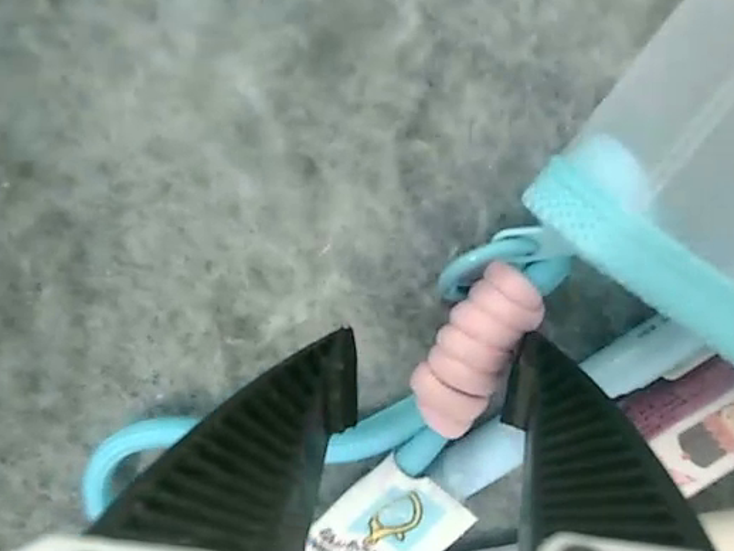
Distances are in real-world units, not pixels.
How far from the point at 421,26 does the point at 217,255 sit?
60 mm

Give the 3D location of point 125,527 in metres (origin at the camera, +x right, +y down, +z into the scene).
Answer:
(-0.030, 0.031, 0.082)

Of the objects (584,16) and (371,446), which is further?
(371,446)

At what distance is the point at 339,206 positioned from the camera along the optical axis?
126 millimetres

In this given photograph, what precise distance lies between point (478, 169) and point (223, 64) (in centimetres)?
5.1

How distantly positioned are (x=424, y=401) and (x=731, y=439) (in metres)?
0.061

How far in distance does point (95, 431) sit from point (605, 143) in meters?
0.126

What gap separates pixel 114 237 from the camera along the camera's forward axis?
0.132m

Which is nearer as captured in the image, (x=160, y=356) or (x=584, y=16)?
(x=584, y=16)

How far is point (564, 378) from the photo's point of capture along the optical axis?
114 millimetres

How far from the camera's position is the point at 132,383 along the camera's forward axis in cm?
14.5

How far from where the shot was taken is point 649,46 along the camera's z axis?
0.110 metres

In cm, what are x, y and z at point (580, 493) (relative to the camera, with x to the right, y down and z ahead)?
(3.0, 3.0, 8.9)

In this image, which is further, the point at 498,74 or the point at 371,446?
the point at 371,446

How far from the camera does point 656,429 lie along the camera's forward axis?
0.125 m

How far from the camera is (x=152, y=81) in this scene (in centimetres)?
11.9

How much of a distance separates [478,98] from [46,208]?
0.286 feet

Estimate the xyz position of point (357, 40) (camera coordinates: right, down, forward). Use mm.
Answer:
(-2, -42, 114)

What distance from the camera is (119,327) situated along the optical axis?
0.140m

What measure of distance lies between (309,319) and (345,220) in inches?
0.91

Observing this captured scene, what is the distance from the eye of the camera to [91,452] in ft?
0.503
